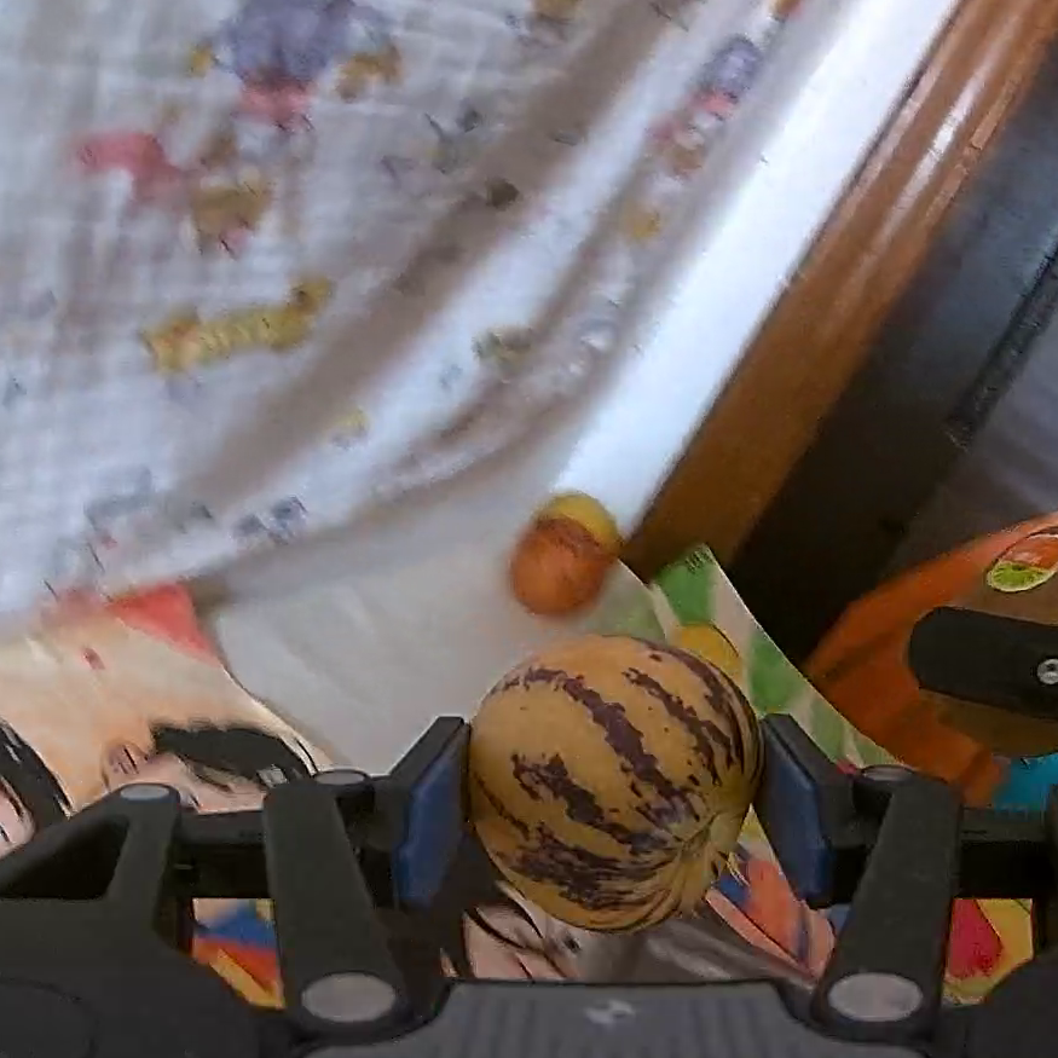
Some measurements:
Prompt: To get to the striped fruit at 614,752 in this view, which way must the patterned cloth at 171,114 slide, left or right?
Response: right

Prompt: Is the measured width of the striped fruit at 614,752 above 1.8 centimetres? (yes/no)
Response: yes

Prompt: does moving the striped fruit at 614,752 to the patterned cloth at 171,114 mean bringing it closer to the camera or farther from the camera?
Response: farther

